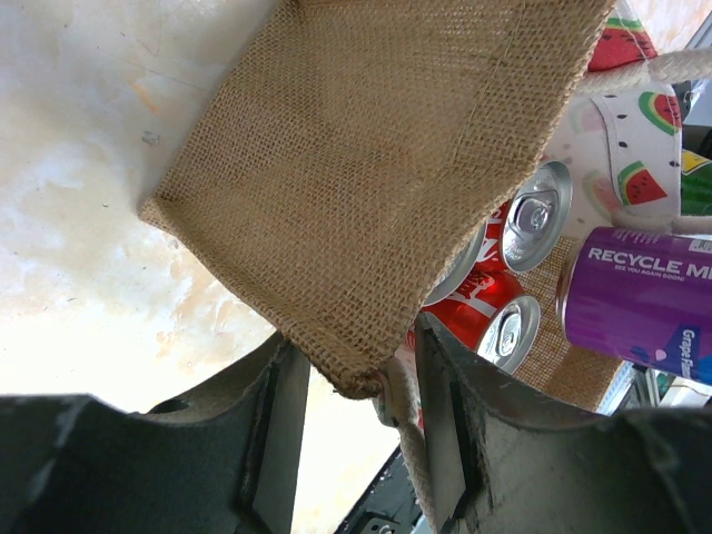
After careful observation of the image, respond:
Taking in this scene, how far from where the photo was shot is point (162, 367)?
0.774 feet

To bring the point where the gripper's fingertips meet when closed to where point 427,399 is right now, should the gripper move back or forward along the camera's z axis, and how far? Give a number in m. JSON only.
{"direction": "back", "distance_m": 0.028}

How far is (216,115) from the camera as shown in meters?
0.194

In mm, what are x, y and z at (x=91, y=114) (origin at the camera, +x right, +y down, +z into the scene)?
(-110, -63, 175)

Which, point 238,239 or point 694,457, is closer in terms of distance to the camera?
point 694,457

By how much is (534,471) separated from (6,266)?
0.210m

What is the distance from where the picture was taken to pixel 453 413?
0.088 m

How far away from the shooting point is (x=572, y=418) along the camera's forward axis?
0.063 m

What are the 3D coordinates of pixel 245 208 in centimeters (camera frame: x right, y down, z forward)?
(-4.3, -2.2, 15.9)

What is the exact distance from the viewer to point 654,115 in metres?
0.181

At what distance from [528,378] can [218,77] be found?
9.33 inches

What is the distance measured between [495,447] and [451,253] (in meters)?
0.054

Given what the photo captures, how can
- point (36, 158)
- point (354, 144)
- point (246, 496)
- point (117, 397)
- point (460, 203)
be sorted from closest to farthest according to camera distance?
point (246, 496) < point (460, 203) < point (354, 144) < point (36, 158) < point (117, 397)

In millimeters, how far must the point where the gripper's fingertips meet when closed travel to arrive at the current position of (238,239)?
52

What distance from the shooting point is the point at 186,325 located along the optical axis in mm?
236

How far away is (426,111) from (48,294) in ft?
0.584

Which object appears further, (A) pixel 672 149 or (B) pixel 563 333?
(B) pixel 563 333

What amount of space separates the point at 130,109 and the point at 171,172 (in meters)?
0.030

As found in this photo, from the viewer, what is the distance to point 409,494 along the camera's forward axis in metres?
0.459

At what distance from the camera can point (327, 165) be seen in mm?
147

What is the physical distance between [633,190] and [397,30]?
0.148m

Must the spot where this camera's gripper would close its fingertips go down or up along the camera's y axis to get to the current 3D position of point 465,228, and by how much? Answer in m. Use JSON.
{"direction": "up", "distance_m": 0.029}

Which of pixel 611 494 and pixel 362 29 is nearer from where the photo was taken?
pixel 611 494

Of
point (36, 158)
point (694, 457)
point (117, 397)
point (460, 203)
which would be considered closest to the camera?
point (694, 457)

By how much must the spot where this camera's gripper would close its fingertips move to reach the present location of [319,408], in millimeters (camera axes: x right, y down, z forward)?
(-32, 87, 178)

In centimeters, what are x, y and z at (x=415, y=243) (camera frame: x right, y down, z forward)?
(1.4, -0.6, 11.2)

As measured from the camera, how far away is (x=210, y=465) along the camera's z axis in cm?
5.5
